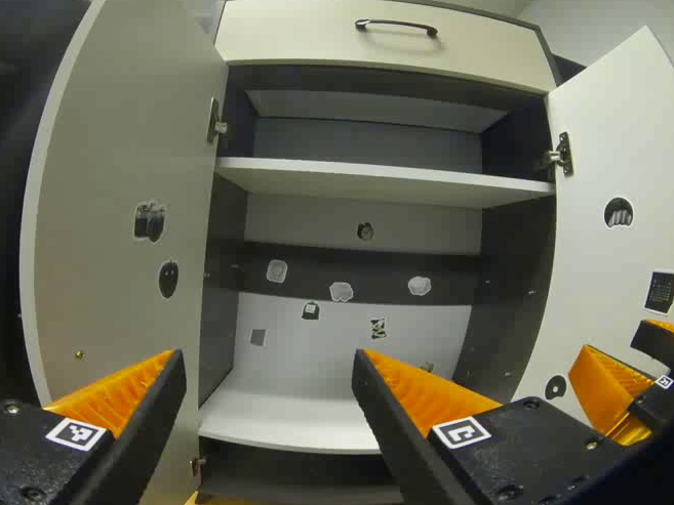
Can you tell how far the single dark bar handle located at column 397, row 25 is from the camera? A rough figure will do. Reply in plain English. The single dark bar handle located at column 397, row 25 is at a depth of 38 cm.
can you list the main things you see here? there's a cabinet with two open doors, a drawer above, some shelves, small stickers or patches, and black and orange gripper fingers with printed markers.
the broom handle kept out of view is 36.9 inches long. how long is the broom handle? the broom handle is 36.9 inches long.
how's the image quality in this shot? it's a bit soft and grainy with wide-angle distortion, but the main things are still easy to make out.
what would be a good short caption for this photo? open cabinet with bare shelves
